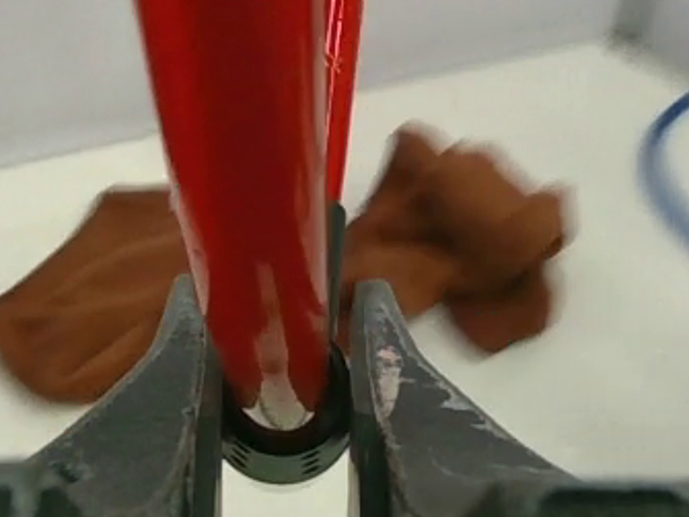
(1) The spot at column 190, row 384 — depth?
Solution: About 3.9 inches
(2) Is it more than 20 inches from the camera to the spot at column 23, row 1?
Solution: Yes
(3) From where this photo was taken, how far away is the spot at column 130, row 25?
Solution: About 27.5 inches
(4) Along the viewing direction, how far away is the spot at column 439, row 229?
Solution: About 23.1 inches
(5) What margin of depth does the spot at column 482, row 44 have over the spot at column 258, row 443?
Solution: About 32.6 inches
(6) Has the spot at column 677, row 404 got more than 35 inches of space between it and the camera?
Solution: No
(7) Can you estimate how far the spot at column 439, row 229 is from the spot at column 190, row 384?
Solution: About 19.5 inches
